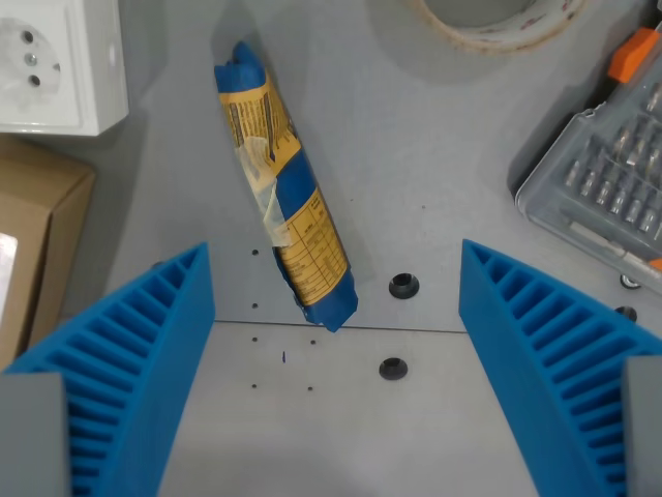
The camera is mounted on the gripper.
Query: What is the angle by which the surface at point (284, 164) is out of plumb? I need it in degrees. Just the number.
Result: 27
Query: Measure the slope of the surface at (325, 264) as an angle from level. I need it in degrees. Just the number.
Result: 50
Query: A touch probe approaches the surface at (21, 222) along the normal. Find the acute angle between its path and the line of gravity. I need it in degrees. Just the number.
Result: 8
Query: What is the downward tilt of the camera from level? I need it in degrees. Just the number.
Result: 64
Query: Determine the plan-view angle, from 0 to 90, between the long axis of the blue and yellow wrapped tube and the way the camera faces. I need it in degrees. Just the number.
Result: 20
